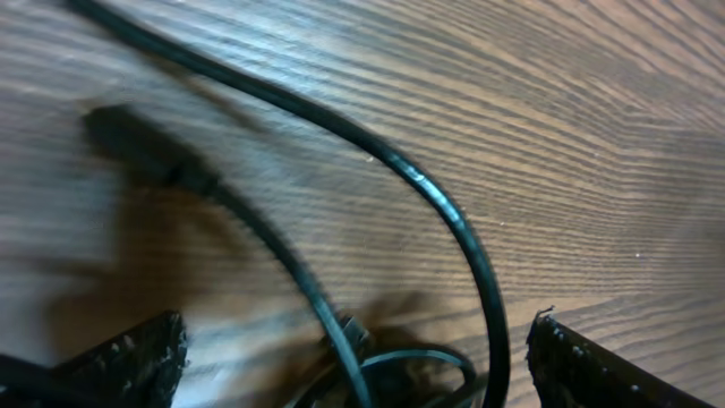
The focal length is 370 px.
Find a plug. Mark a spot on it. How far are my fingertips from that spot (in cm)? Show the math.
Where the fingertips would meet: pixel (359, 334), depth ≈ 9.5 cm
Plug: pixel (131, 139), depth ≈ 9.0 cm
Ahead = object depth − fingertip depth = 9.0 − 9.5 = -0.5 cm
Right of the fingertips ≈ -5.6 cm
Down from the fingertips ≈ -5.0 cm
Straight-line distance = √(ahead² + right² + down²) = √((-0.5)² + (-5.6)² + (-5.0)²) = 7.5 cm
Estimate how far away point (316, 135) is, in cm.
10.9
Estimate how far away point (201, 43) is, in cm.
9.4
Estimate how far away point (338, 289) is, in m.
0.118
